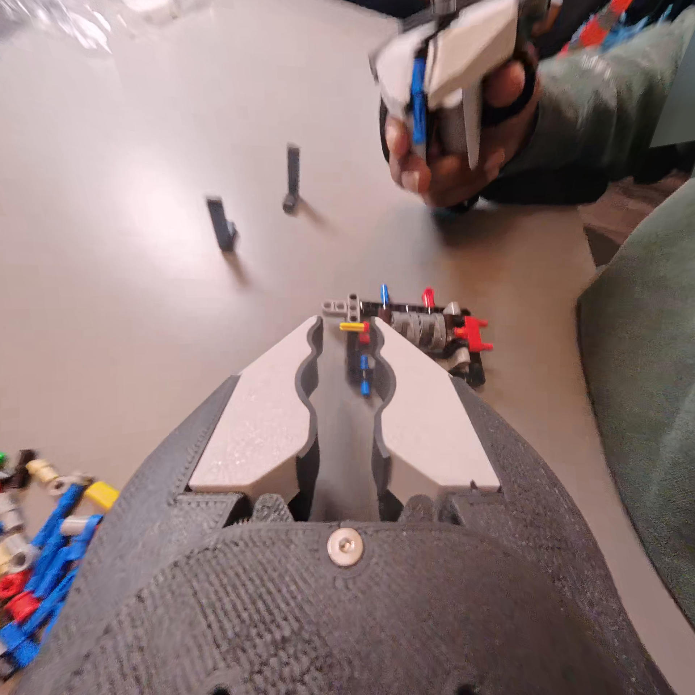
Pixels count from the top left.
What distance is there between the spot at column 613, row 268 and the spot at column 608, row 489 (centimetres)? ~15.8 cm
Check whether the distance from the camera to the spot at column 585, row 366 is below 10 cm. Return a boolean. false
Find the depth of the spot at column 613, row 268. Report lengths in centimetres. ~22.0 cm
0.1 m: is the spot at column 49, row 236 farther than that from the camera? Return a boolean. true
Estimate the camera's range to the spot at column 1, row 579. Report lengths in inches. ~4.4 in
